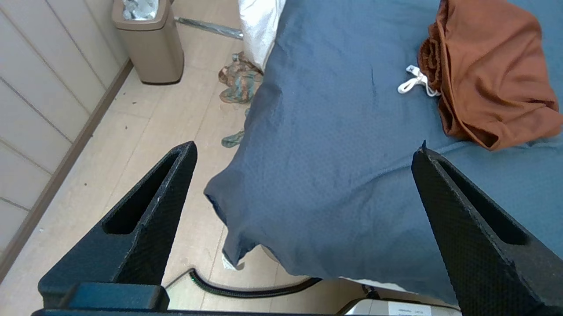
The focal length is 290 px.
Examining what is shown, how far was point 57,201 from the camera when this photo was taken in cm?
88.0

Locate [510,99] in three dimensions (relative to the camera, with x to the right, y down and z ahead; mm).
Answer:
(371, -101, 449)

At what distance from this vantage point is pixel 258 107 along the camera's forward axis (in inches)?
18.79

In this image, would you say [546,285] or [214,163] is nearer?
[546,285]

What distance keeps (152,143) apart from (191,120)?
5.85 inches

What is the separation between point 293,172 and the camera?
0.400 metres

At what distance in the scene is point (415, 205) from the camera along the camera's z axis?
0.406 m

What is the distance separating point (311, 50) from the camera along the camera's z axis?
0.491 metres

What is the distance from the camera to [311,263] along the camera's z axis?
42.8 cm

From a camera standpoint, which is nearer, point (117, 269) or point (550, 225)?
point (117, 269)

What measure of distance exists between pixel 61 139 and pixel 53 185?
146 mm

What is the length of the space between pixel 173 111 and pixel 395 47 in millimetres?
777

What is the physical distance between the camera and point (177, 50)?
39.55 inches

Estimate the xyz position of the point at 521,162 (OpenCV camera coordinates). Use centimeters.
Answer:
(39.8, 0.1, 46.0)

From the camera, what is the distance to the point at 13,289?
0.790 m

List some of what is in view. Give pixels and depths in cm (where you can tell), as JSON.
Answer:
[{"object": "cloth", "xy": [240, 80], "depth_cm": 101.4}, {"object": "black cable", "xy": [246, 289]}]

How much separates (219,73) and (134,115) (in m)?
0.338

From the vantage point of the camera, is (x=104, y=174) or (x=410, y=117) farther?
(x=104, y=174)
